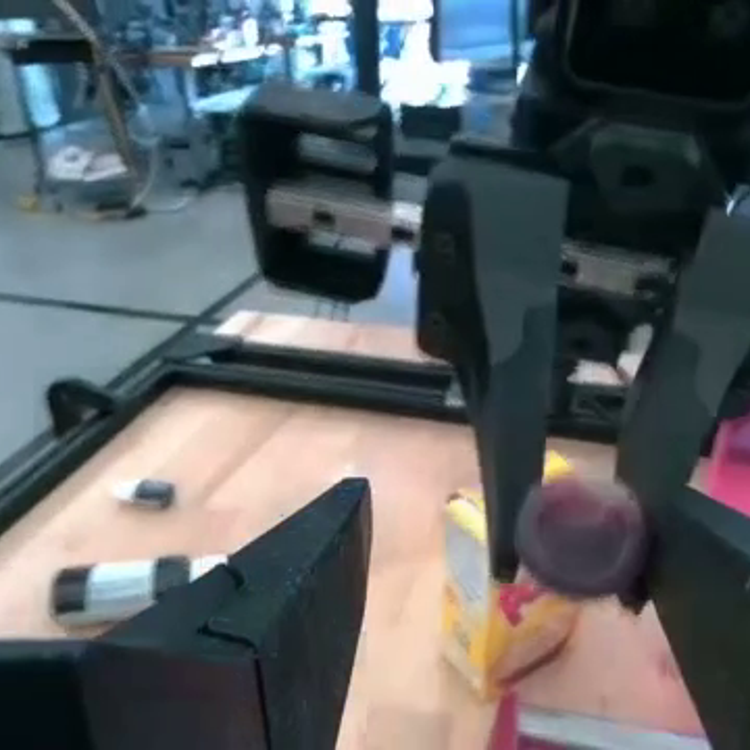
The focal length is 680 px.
<question>How far does the arm still need to advance before the fingertips are even with the yellow box near column 494, row 605 (inches)?</question>
<answer>Approximately 7.0 inches</answer>
<question>I want to point straight at the yellow box near column 494, row 605. In my camera view, up or down?</question>
<answer>Down</answer>
